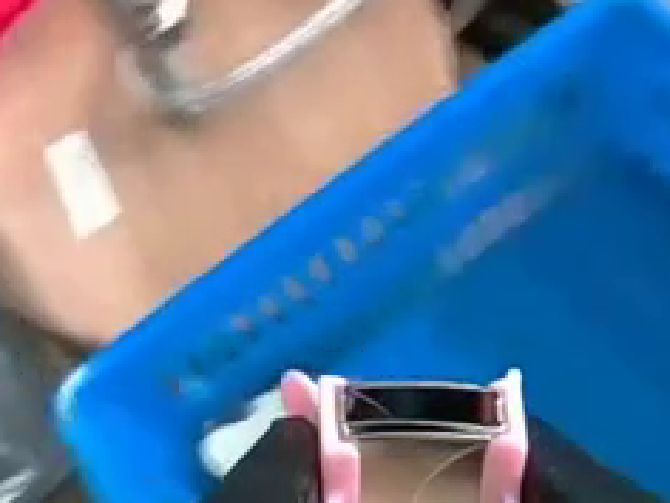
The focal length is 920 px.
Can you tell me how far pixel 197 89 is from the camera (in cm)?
23.1

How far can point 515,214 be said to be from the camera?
0.225 metres

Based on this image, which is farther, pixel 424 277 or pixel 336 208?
pixel 424 277

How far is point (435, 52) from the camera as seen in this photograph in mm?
232

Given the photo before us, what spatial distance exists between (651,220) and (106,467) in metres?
0.139

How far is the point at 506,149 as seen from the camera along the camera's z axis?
0.681ft

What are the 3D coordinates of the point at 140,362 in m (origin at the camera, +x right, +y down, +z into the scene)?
(-0.040, 0.023, 0.187)

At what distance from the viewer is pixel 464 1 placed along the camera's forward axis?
0.246m

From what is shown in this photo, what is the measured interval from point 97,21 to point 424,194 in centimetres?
11.7

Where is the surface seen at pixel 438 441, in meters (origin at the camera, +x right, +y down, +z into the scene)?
(0.011, 0.019, 0.093)

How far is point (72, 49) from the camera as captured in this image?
10.22 inches

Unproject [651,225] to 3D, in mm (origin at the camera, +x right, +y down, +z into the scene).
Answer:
(76, -6, 223)

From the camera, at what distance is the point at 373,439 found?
0.093 meters

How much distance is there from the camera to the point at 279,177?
22.5 centimetres

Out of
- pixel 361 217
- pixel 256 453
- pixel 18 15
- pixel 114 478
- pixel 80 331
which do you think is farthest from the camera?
pixel 18 15

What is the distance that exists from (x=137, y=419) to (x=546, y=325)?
9.8 cm

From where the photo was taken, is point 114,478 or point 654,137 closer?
point 114,478

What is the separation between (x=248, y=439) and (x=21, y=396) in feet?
0.265

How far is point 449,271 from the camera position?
226 millimetres

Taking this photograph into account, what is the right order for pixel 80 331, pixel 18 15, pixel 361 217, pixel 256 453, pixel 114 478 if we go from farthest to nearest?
pixel 18 15 > pixel 80 331 > pixel 361 217 > pixel 114 478 > pixel 256 453

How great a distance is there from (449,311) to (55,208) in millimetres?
104

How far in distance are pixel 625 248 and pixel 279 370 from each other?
0.089 m

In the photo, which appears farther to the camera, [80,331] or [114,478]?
[80,331]
